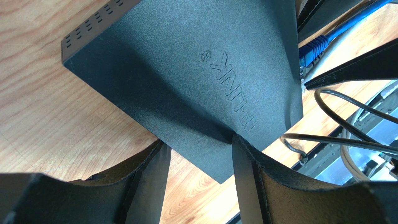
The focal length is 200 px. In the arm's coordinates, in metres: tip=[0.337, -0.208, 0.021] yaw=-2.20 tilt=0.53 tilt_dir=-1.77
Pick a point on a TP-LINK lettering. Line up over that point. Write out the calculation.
TP-LINK lettering: pixel (233, 96)
Spot straight below the gripper: (200, 139)
Error right in the image ≈ 0.015 m
Error up in the image ≈ 0.041 m
Image right, in the arm's axes = (cos(yaw), sin(yaw)) = (cos(-2.20), sin(-2.20)) = (-0.589, -0.808)
Image up, in the arm's axes = (-sin(yaw), cos(yaw)) = (0.808, -0.589)
Move = error right × image right + error up × image up = 0.015 × (-0.589, -0.808) + 0.041 × (0.808, -0.589) = (0.024, -0.036) m
Goal = tip + move = (0.337, -0.208) + (0.024, -0.036) = (0.361, -0.244) m
Distance to move = √(0.024² + (-0.036)²) = 0.043 m
Lined up before moving (within 0.02 m)? 0.043 ≥ 0.02, so no
